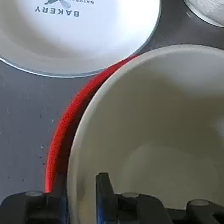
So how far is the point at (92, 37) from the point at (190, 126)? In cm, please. 12.0 cm
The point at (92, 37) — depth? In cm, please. 26.5 cm
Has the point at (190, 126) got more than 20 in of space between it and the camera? no
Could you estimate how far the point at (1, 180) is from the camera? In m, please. 0.221 m
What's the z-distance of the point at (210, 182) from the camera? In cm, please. 19.5 cm
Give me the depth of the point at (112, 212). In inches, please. 4.0 in
